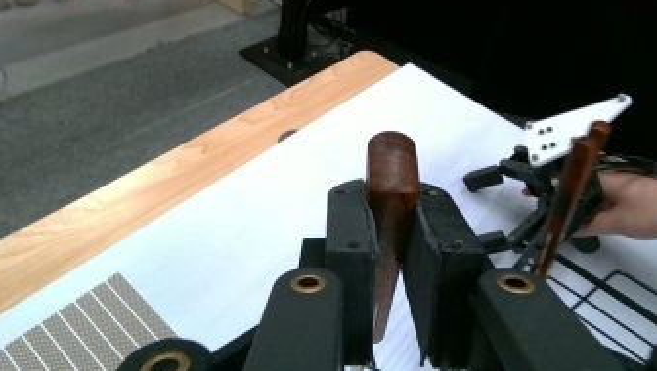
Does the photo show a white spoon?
no
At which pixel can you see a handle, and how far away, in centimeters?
<390, 223>, 9.9 centimetres
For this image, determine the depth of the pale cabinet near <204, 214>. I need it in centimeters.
I don't see a pale cabinet.
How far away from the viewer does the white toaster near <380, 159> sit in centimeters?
I don't see any white toaster in this image.
